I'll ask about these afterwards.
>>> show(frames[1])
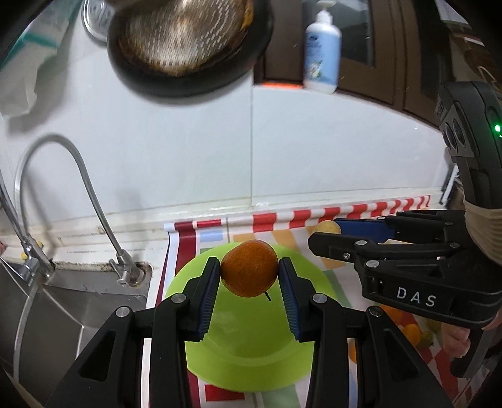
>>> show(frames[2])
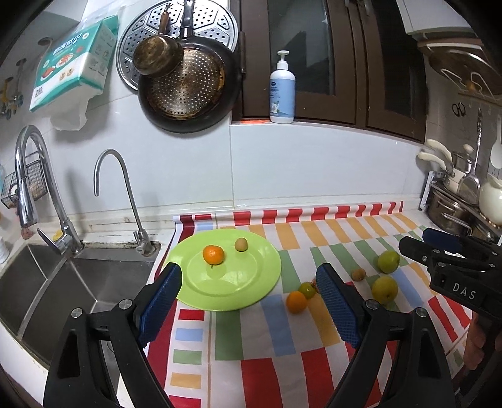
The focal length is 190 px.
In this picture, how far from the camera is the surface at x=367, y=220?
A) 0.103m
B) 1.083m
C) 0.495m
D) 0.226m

C

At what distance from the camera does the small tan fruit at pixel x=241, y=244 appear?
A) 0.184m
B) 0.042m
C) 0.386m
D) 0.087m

C

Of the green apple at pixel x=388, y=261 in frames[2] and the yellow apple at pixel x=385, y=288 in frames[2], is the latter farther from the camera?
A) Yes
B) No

B

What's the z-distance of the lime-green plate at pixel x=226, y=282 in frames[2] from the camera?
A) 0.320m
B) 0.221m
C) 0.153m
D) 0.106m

A

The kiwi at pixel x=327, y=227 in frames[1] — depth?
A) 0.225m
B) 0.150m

B

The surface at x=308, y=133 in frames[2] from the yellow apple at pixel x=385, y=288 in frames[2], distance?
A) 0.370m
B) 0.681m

A

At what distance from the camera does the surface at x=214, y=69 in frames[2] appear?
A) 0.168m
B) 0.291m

B

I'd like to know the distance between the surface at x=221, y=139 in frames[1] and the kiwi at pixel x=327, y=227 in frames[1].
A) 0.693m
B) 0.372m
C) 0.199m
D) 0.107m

C

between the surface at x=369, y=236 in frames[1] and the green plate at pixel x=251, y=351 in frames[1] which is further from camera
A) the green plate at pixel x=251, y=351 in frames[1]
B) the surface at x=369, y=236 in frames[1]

A

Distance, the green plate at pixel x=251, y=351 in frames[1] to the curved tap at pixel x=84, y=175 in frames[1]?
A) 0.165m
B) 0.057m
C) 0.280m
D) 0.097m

C

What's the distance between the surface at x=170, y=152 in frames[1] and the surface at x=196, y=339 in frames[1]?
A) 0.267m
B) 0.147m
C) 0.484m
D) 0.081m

A

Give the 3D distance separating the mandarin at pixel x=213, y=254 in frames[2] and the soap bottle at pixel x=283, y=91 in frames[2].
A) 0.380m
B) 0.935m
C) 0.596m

A

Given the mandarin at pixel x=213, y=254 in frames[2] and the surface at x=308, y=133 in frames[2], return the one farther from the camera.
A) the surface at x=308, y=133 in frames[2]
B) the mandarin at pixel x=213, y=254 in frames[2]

A

